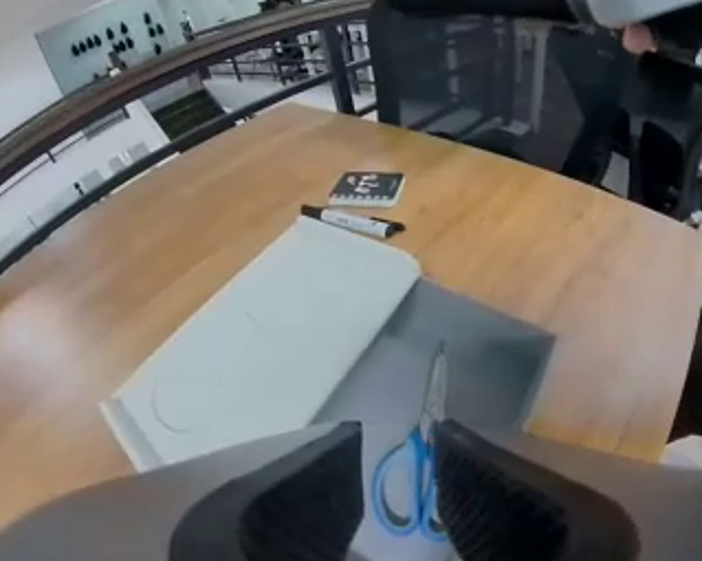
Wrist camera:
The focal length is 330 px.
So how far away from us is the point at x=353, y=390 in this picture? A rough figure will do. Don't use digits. two hundred seventy-seven millimetres
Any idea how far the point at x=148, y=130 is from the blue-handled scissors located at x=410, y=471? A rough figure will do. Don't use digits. five thousand six hundred sixty-eight millimetres
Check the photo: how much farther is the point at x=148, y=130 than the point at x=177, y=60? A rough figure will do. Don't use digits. three thousand six hundred twenty-eight millimetres
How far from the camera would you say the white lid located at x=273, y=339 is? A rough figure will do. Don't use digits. two hundred fifty-two millimetres
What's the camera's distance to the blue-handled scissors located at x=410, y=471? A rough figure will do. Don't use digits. two hundred twenty-three millimetres
